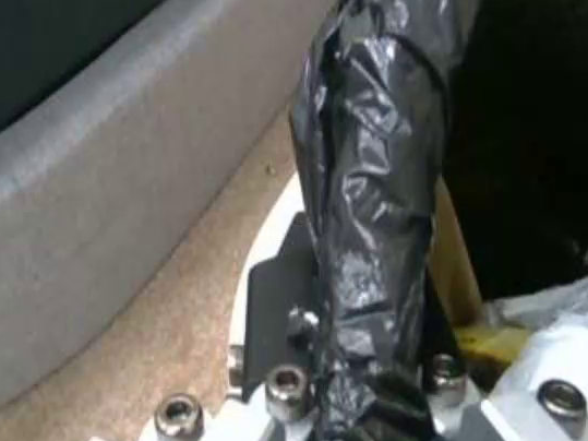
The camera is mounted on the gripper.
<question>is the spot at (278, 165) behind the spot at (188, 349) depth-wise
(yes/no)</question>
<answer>yes</answer>
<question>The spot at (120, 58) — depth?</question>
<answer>about 43.4cm</answer>
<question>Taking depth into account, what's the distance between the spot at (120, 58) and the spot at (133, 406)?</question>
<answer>about 22.6cm</answer>
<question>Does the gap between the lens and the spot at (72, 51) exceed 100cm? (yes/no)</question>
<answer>no</answer>
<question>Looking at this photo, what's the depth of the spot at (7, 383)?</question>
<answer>about 44.0cm</answer>
